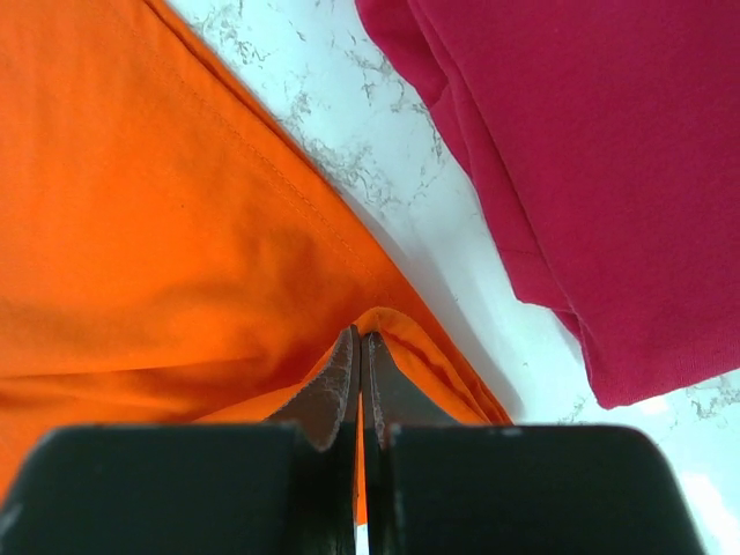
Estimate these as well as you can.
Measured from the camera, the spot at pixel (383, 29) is 6.2 inches away.
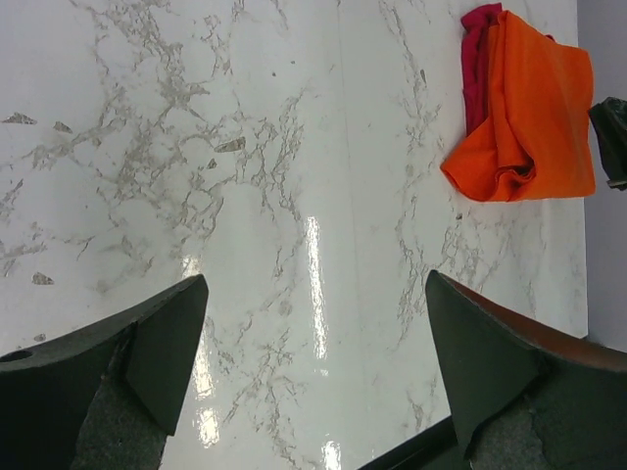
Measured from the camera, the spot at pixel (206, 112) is 10.8 inches away.
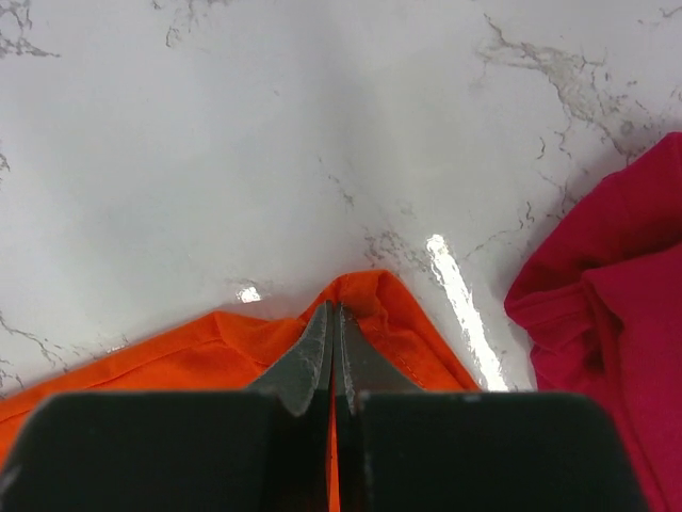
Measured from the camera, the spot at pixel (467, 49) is 5.4 inches away.
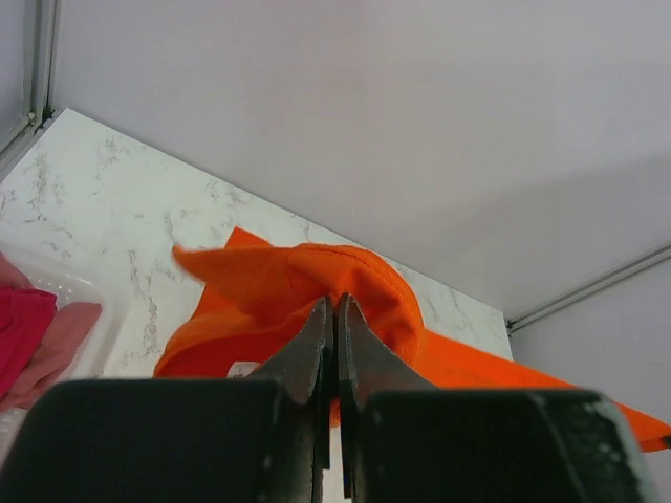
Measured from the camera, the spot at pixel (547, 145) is 28.0 inches away.
